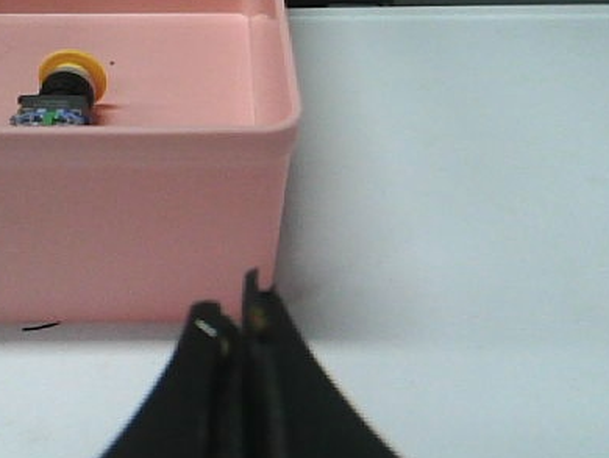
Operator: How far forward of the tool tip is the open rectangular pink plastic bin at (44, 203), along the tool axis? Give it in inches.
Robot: Approximately 6.0 in.
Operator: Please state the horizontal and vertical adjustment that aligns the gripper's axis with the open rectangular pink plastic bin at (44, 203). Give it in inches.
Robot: Move the gripper 2.7 in left and 1.8 in down.
